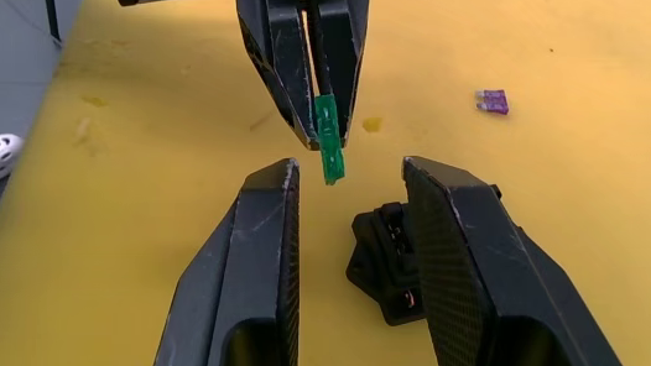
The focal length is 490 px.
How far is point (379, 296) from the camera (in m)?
0.201
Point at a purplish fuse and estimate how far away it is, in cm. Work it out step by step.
Location: (493, 100)
Opposite edges: (475, 102), (506, 102)
Apparent size = 506 - 475 = 31 px
Real size: about 1.9 cm
Depth = focal length * real size / apparent size = 490 * 1.9 / 31 = 30.0 cm
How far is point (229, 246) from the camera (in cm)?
6.9
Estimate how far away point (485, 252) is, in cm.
6.7
